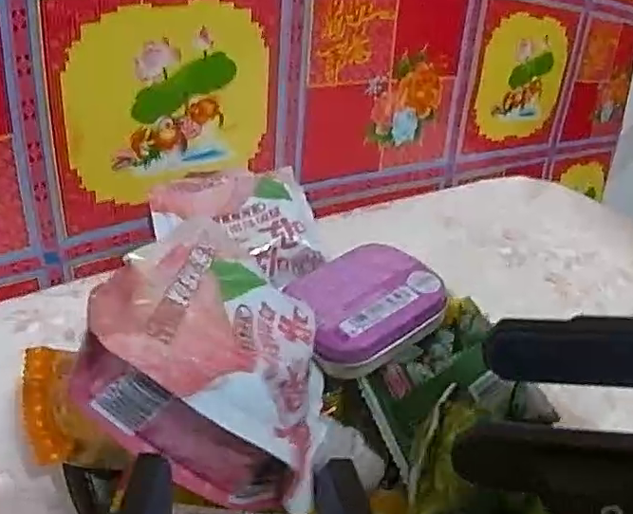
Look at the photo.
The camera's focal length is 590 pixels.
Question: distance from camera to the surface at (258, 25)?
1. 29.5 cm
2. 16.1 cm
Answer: 1

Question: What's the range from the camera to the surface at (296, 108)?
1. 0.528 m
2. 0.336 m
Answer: 2

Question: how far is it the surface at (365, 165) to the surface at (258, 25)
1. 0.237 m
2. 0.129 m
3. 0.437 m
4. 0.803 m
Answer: 2

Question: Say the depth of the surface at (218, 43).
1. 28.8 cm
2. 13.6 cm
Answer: 1

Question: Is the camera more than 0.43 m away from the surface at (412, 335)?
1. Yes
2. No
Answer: 2

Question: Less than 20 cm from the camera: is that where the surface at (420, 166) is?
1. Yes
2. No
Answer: 2

